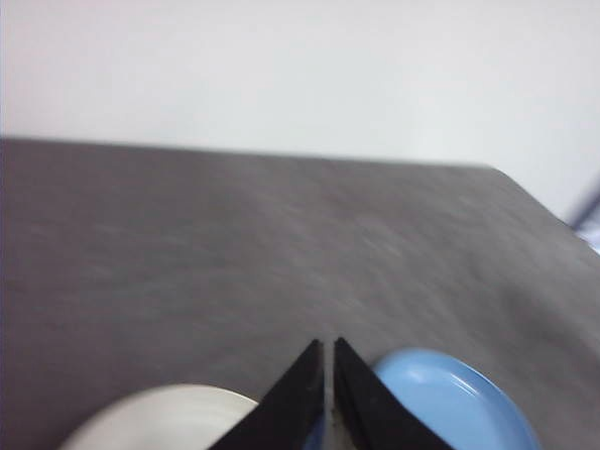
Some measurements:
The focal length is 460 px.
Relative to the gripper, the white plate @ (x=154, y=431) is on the left.
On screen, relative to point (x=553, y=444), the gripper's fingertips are higher.
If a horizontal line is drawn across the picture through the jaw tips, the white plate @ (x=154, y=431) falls below it.
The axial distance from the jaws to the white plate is 21 cm.
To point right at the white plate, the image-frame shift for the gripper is down.
